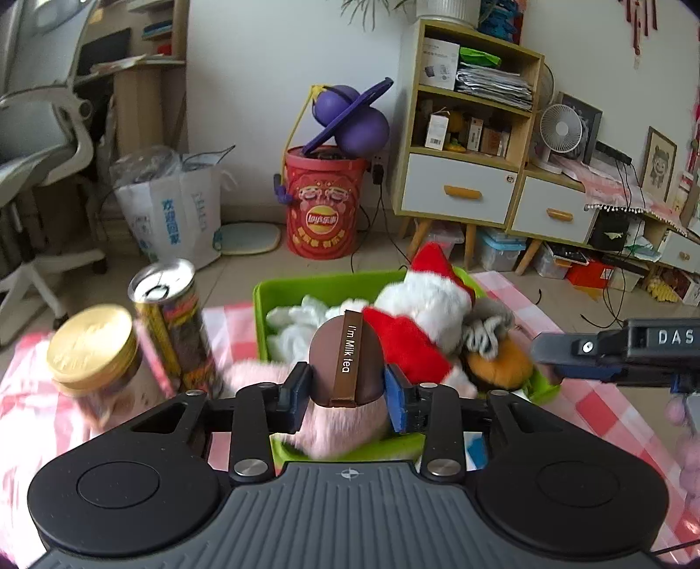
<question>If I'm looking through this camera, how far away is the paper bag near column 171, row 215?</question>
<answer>865 mm</answer>
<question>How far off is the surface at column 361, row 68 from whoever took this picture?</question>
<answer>925 mm</answer>
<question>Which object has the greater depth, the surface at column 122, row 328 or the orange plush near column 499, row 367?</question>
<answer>the orange plush near column 499, row 367</answer>
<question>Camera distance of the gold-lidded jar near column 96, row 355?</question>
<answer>175 mm</answer>
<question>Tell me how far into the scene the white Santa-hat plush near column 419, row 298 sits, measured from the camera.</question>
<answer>247 mm</answer>
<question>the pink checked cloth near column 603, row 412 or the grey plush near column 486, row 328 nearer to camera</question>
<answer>the grey plush</answer>
